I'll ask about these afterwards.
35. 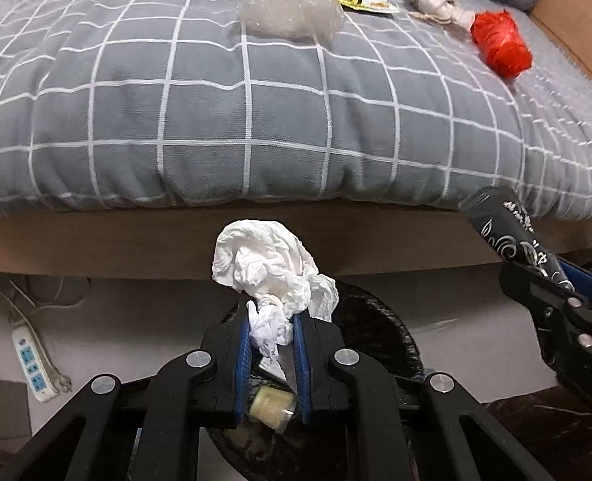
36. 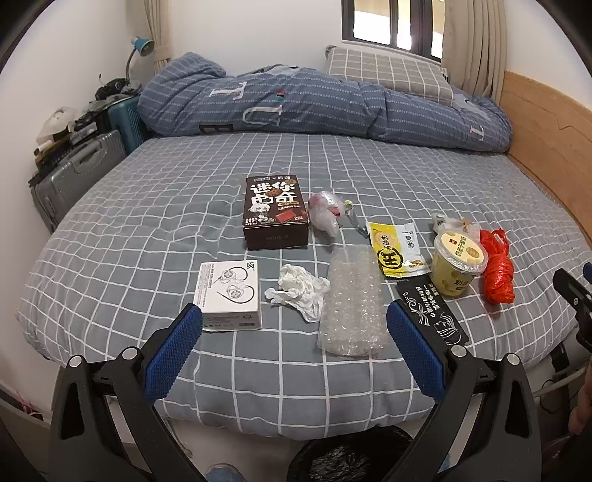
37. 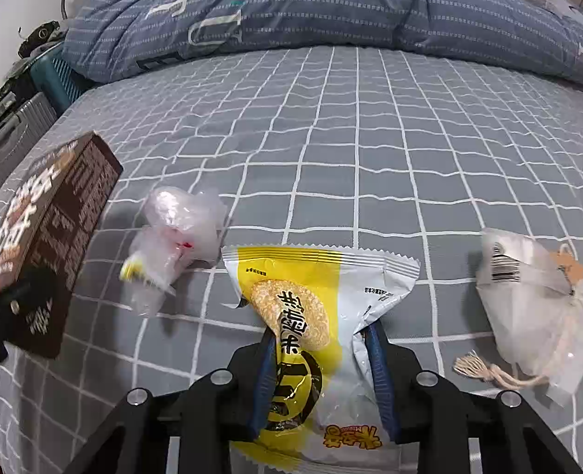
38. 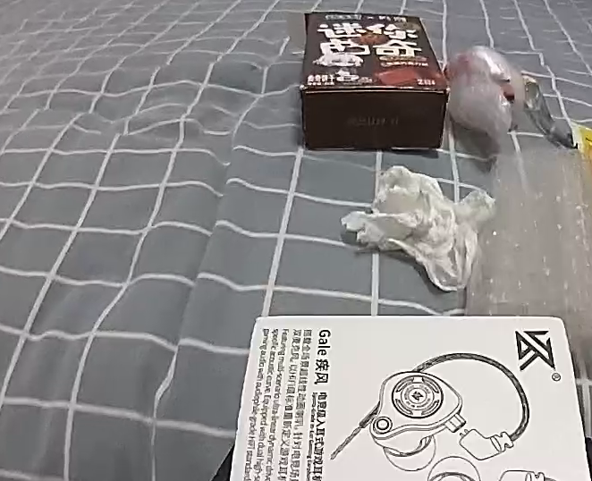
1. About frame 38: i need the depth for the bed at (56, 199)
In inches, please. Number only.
13.0
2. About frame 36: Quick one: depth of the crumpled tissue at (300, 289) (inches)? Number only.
10.1
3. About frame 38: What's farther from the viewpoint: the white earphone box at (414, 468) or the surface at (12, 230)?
surface at (12, 230)
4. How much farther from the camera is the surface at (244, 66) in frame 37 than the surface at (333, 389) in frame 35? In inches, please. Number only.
17.0
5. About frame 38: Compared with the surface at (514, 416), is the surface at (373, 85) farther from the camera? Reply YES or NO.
YES.
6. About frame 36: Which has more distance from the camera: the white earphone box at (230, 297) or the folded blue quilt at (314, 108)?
folded blue quilt
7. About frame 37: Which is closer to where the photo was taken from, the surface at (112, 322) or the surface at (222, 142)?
surface at (112, 322)
